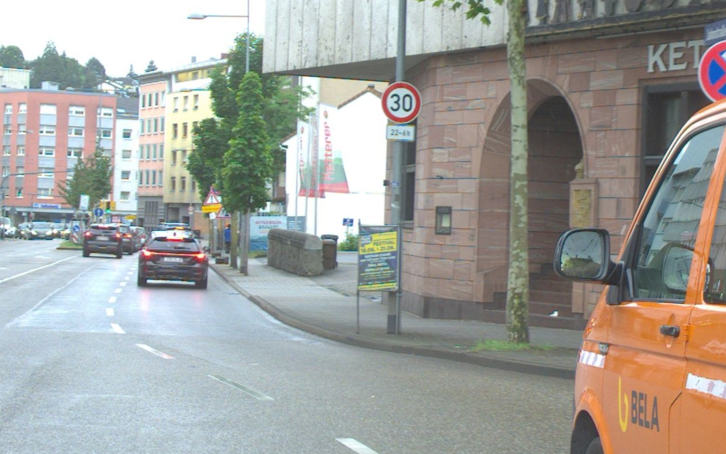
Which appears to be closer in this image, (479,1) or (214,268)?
(479,1)

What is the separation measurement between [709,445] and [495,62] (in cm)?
2657

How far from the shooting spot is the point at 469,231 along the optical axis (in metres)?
32.8

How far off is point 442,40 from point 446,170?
86.8 inches

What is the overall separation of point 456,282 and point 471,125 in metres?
2.65

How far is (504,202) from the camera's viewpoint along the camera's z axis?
32008 mm

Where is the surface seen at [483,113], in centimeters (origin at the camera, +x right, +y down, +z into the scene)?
(201, -189, 3252)

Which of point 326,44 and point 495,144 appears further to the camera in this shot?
point 326,44

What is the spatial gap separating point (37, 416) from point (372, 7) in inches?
864

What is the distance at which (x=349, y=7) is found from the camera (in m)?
36.2

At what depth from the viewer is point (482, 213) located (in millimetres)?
32394

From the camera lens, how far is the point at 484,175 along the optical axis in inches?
1275

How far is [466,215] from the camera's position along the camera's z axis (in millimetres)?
32981

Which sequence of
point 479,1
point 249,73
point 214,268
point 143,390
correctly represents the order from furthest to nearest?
1. point 249,73
2. point 214,268
3. point 479,1
4. point 143,390

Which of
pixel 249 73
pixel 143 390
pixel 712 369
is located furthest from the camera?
pixel 249 73

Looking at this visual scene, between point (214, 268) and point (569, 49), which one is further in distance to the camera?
point (214, 268)

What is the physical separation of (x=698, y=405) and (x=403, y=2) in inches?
1133

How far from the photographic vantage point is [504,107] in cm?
3189

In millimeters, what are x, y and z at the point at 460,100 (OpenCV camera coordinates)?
(1650, -2128, 33138)

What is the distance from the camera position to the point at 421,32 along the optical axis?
3393cm

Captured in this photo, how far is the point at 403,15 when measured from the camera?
113 ft

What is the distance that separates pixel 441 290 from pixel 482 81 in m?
3.71

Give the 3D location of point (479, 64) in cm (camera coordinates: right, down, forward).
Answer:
(195, -270, 3265)
